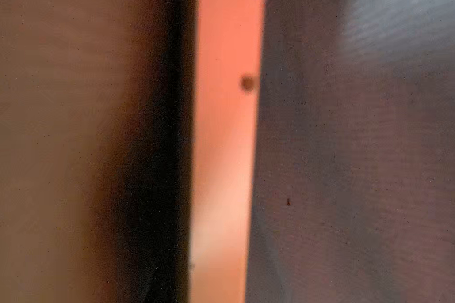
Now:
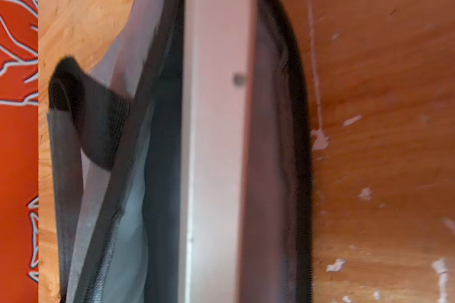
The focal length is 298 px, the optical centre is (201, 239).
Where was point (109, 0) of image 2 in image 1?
out of view
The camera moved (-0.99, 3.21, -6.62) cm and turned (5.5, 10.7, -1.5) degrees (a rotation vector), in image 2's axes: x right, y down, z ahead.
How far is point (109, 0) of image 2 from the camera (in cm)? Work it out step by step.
Same point in image 1: out of view, so can't triangulate
Depth ≈ 39.5 cm
